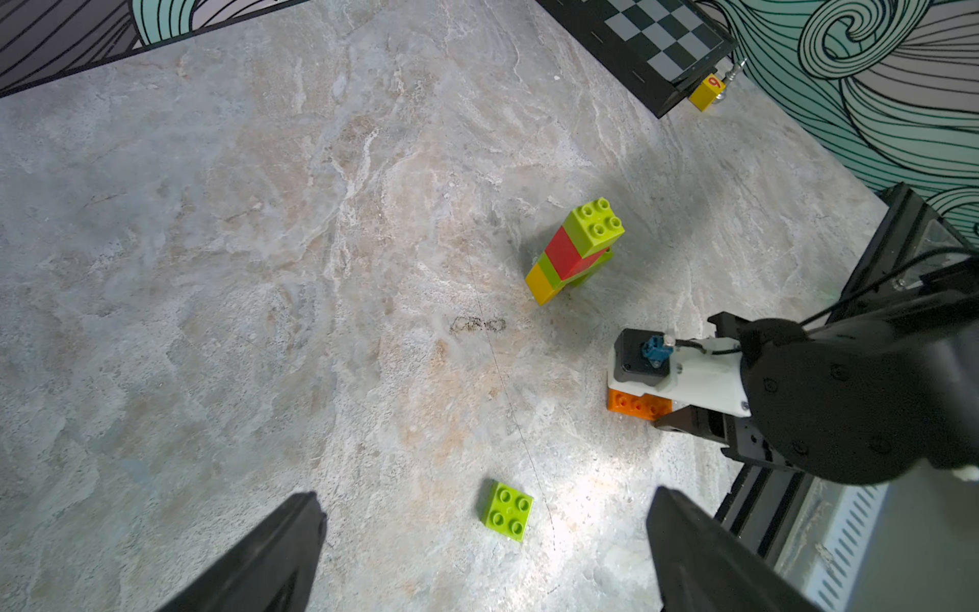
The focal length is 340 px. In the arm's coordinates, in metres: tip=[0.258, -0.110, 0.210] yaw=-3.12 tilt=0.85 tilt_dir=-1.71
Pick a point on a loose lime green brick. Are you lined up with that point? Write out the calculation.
Loose lime green brick: at (508, 510)
Going straight down, the gripper lands at: (438, 468)
Error right in the picture ≈ 0.058 m
Error up in the picture ≈ -0.030 m
Picture right, in the arm's axes = (cos(yaw), sin(yaw)) = (cos(-3.12), sin(-3.12)) = (-1.000, -0.022)
Picture up, in the arm's axes = (-sin(yaw), cos(yaw)) = (0.022, -1.000)
Move = error right × picture right + error up × picture up = 0.058 × (-1.000, -0.022) + (-0.030) × (0.022, -1.000) = (-0.059, 0.029) m
Target = tip + move = (0.258, -0.110) + (-0.059, 0.029) = (0.199, -0.081) m
Length of the move = √((-0.059)² + 0.029²) = 0.066 m
Lined up (within 0.02 m)? 0.066 ≥ 0.02, so no
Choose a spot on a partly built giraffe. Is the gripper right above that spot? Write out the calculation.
Partly built giraffe: at (574, 254)
Going straight down, the gripper lands at: (438, 468)
Error right in the picture ≈ 0.098 m
Error up in the picture ≈ 0.152 m
Picture right, in the arm's axes = (cos(yaw), sin(yaw)) = (cos(-3.12), sin(-3.12)) = (-1.000, -0.022)
Picture up, in the arm's axes = (-sin(yaw), cos(yaw)) = (0.022, -1.000)
Move = error right × picture right + error up × picture up = 0.098 × (-1.000, -0.022) + 0.152 × (0.022, -1.000) = (-0.095, -0.154) m
Target = tip + move = (0.258, -0.110) + (-0.095, -0.154) = (0.163, -0.264) m
Length of the move = √((-0.095)² + (-0.154)²) = 0.181 m
Lined up (within 0.02 m)? 0.181 ≥ 0.02, so no
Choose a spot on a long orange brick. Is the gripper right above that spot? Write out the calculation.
Long orange brick: at (635, 406)
Going straight down, the gripper lands at: (438, 468)
Error right in the picture ≈ 0.185 m
Error up in the picture ≈ 0.050 m
Picture right, in the arm's axes = (cos(yaw), sin(yaw)) = (cos(-3.12), sin(-3.12)) = (-1.000, -0.022)
Picture up, in the arm's axes = (-sin(yaw), cos(yaw)) = (0.022, -1.000)
Move = error right × picture right + error up × picture up = 0.185 × (-1.000, -0.022) + 0.050 × (0.022, -1.000) = (-0.184, -0.054) m
Target = tip + move = (0.258, -0.110) + (-0.184, -0.054) = (0.074, -0.164) m
Length of the move = √((-0.184)² + (-0.054)²) = 0.192 m
Lined up (within 0.02 m)? 0.192 ≥ 0.02, so no
